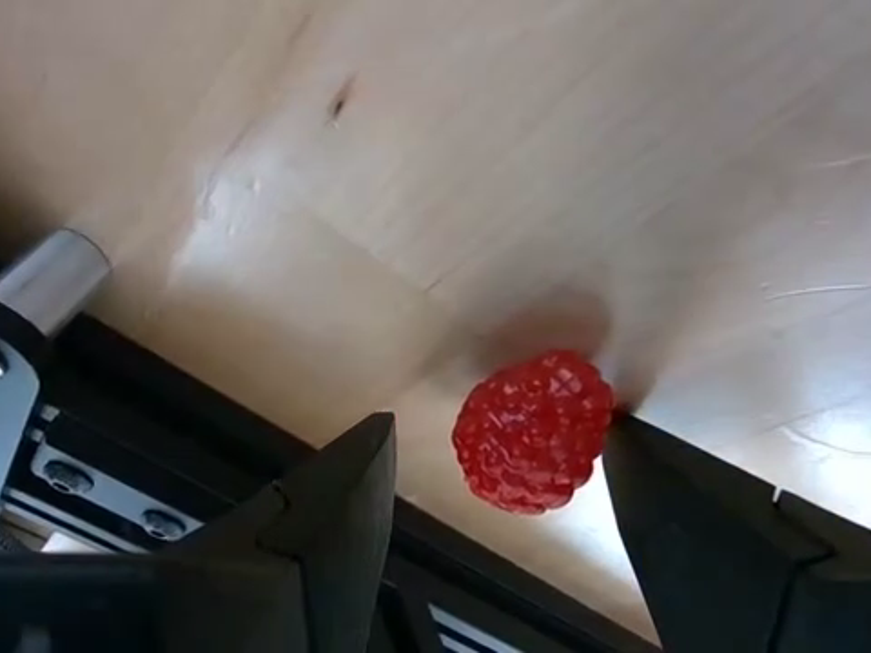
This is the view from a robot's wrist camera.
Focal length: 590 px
Input: Suppose someone pokes the berry so it slides right in the picture; does it go away from the centre or toward the centre of the frame?
Options: toward the centre | away from the centre
Output: away from the centre
Input: Turning the picture 90 degrees clockwise into portrait, which half would hold the berry, the bottom or top?
Options: bottom | top
Output: bottom
